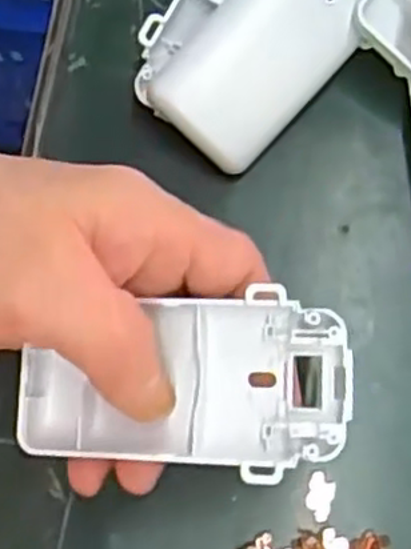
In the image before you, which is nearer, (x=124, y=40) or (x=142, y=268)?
(x=142, y=268)

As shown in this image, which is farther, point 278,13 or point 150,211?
point 278,13

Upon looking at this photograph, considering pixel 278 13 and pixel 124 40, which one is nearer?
pixel 278 13

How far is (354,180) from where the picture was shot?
11.67 inches

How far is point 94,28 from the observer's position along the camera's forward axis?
1.018 feet

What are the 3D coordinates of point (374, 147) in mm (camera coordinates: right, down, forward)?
(59, -45, 296)

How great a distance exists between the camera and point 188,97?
282 millimetres

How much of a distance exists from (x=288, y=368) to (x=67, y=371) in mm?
67

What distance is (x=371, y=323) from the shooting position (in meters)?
0.290

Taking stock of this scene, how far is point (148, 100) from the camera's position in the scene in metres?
0.290

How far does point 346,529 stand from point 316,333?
3.07 inches

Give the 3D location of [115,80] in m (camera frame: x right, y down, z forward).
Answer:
(-0.032, -0.070, 0.307)

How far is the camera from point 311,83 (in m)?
0.290

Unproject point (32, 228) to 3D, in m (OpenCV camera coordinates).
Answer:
(-0.044, -0.012, 0.223)

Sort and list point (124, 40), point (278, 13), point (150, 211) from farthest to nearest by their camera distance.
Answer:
point (124, 40), point (278, 13), point (150, 211)

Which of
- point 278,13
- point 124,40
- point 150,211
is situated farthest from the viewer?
point 124,40

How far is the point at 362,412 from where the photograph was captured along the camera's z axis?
0.286 m

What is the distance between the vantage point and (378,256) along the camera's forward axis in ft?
0.958

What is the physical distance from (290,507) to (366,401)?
0.136ft

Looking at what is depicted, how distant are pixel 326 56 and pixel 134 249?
0.104 meters

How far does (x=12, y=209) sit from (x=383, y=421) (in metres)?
0.140

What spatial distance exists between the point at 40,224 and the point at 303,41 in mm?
115

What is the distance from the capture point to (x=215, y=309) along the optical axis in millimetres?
248
